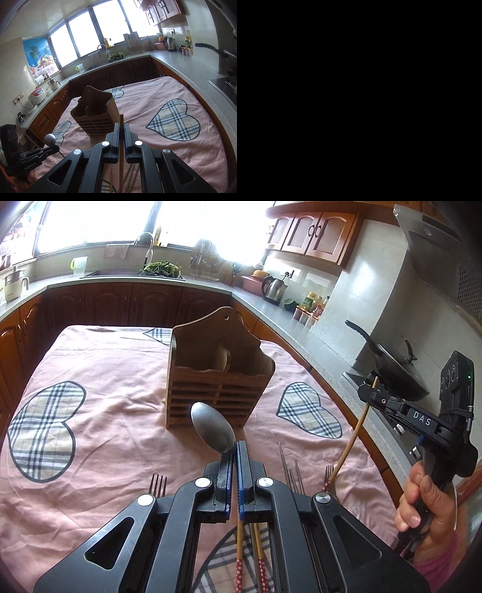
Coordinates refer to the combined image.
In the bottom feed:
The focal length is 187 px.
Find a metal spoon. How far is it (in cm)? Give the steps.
Pixel: (212, 426)
Opposite edges: (200, 437), (224, 417)
Apparent span = √((224 - 200)² + (437 - 417)²) = 31 px
True span ≈ 1.8 cm
Distance = focal length · true span / apparent span = 187 · 1.8 / 31 = 10.9 cm
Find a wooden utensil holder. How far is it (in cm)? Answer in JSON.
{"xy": [218, 381], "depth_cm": 24.7}
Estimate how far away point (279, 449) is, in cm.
32.4
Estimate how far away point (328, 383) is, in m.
0.562
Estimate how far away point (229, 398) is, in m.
0.275
